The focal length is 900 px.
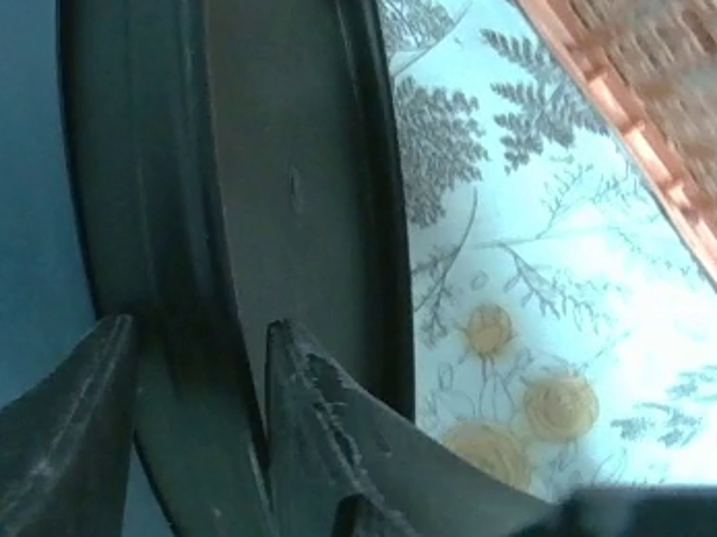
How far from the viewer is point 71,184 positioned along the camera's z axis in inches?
5.26

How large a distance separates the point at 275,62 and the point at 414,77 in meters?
0.13

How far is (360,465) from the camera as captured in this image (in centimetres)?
8.7

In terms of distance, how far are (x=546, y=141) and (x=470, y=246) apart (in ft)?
0.16

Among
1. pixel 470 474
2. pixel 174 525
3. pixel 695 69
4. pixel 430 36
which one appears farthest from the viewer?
pixel 430 36

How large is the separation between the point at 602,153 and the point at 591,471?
12.3 centimetres

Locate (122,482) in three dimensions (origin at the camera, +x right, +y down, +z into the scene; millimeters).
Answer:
(-32, 29, 120)

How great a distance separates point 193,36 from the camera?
13.3 centimetres

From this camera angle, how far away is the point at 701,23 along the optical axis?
8.66 inches

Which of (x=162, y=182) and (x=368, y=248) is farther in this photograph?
(x=368, y=248)

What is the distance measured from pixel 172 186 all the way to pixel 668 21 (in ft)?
0.51

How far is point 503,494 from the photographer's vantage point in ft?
0.27

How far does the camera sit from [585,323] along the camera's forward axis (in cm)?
36.3

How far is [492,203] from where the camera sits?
14.14 inches

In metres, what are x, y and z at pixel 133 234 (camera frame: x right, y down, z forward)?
(-0.035, -0.005, 0.136)

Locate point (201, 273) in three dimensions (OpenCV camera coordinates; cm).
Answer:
(-2.4, 0.1, 13.4)

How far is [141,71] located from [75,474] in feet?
0.23

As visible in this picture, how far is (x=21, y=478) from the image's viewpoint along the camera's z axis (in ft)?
0.26

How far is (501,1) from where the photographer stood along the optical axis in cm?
34.8

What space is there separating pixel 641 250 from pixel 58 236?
268 millimetres

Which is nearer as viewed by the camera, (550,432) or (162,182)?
(162,182)

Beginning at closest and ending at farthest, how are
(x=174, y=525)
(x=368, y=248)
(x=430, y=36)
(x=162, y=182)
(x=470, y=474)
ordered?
(x=470, y=474) < (x=162, y=182) < (x=174, y=525) < (x=368, y=248) < (x=430, y=36)

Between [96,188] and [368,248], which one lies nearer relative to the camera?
[96,188]
